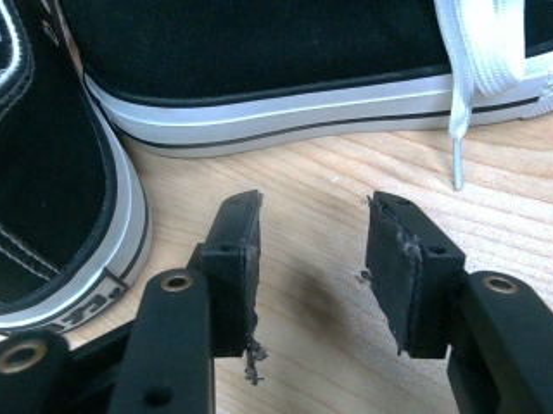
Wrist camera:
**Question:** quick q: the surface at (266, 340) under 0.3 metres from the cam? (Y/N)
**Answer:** Y

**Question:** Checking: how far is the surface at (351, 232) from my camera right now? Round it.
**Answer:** roughly 0.14 metres

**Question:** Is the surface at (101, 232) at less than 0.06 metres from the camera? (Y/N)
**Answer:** N

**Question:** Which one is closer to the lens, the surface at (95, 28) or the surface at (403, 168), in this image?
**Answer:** the surface at (95, 28)

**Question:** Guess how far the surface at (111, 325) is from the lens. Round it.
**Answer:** roughly 0.12 metres

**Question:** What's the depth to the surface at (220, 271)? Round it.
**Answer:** roughly 0.07 metres

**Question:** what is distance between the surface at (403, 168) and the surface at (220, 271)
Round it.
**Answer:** roughly 0.10 metres

